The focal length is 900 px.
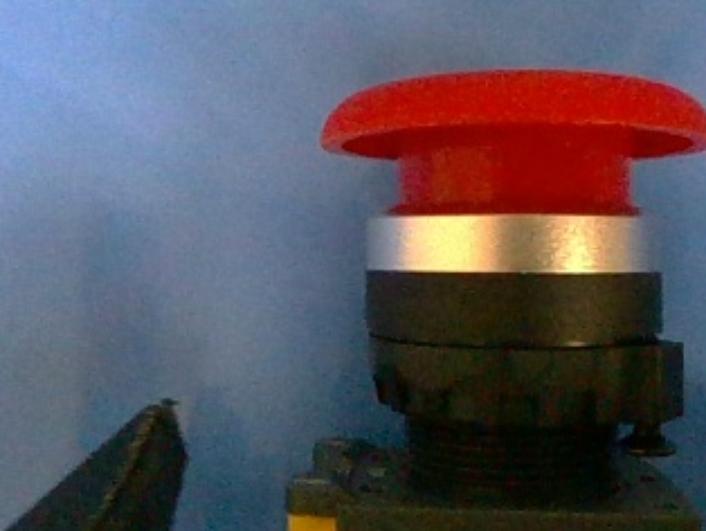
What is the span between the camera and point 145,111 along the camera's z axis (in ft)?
0.387

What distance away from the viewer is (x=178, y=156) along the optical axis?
11.7 cm

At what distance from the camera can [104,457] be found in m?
0.087

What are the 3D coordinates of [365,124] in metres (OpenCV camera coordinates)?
(0.001, -0.014, 0.088)

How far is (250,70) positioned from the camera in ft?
0.386

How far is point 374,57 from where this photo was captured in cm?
11.7

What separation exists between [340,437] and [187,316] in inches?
0.97

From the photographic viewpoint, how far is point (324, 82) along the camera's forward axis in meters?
0.117

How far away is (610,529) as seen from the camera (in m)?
0.082

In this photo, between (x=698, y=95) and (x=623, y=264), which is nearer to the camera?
(x=623, y=264)

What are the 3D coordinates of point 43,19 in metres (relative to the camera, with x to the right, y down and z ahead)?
(-0.042, -0.033, 0.120)

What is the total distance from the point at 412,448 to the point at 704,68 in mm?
63

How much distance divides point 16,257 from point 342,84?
48mm

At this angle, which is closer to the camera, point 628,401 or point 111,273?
point 628,401

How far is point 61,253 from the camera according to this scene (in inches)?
4.59

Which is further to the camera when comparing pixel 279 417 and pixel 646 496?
pixel 279 417

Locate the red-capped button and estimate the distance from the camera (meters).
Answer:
(518, 345), 0.087 meters

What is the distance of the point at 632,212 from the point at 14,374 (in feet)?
0.255
